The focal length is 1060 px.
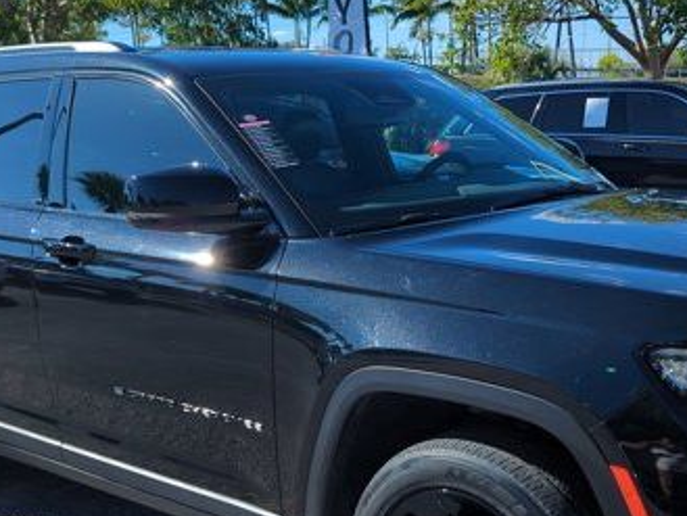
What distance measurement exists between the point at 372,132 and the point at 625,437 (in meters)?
1.61

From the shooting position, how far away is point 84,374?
11.5 ft

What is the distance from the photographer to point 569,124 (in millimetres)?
10663

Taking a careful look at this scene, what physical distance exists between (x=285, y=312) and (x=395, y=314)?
1.23 ft

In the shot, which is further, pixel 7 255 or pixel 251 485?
pixel 7 255

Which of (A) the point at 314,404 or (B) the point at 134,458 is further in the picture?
(B) the point at 134,458

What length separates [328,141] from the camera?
133 inches

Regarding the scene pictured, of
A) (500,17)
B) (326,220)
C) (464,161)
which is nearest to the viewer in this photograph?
(326,220)

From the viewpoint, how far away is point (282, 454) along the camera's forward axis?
292cm

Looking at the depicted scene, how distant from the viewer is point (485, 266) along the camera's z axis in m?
2.57

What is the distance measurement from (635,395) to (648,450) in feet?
0.38

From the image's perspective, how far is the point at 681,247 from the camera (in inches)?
105

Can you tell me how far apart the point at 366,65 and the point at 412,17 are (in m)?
54.2

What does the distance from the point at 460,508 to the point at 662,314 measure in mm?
713

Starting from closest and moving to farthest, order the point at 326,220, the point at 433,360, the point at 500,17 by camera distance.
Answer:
the point at 433,360 < the point at 326,220 < the point at 500,17

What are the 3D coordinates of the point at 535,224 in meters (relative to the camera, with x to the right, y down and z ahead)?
(0.55, -0.10, 3.01)

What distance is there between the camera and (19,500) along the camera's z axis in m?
4.66

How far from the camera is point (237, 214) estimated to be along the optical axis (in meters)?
2.98

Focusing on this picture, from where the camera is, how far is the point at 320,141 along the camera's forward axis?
3349 millimetres

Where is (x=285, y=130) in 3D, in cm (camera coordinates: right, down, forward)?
(-18, -39, 332)

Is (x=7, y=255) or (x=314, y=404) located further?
(x=7, y=255)

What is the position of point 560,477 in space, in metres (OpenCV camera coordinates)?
(0.51, 0.51, 2.43)

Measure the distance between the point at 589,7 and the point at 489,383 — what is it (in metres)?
21.7
